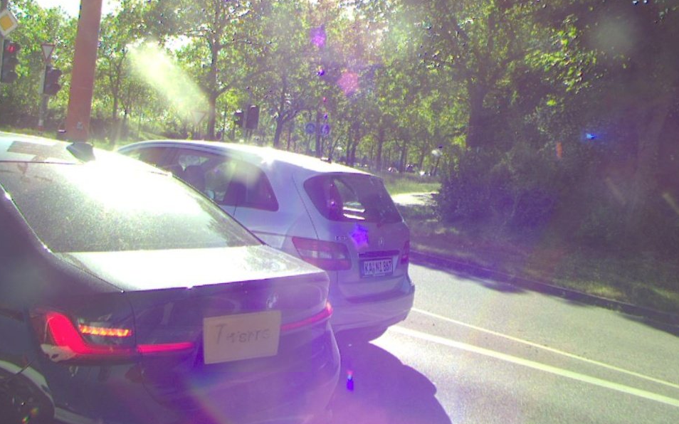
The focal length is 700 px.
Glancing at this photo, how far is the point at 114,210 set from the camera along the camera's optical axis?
9.70ft

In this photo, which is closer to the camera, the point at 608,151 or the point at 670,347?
the point at 670,347

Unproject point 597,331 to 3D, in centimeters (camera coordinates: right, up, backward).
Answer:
(320, -142, -887)

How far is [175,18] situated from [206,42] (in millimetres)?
6799

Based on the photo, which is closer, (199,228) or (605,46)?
(199,228)

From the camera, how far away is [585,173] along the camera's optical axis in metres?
16.6

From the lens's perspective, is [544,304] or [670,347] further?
[544,304]

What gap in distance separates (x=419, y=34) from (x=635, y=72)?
16375 millimetres

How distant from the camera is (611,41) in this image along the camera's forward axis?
11722mm

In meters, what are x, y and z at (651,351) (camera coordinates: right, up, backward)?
(3.51, -1.50, -8.07)

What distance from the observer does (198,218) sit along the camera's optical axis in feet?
10.9

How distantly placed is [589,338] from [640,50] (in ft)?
19.1

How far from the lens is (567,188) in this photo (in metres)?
15.5

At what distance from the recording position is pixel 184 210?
10.8ft

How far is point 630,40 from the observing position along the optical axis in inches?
459

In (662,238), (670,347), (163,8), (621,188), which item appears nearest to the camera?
(670,347)

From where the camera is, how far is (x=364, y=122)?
30373 mm

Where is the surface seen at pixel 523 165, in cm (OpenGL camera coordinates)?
(440, 109, -1683)

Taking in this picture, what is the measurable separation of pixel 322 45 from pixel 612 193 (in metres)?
19.4

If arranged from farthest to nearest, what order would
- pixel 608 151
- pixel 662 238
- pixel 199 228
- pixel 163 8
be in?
pixel 163 8 → pixel 608 151 → pixel 662 238 → pixel 199 228

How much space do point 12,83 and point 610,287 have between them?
11489 mm

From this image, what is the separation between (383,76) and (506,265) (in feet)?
70.0

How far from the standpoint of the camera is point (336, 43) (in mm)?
32058
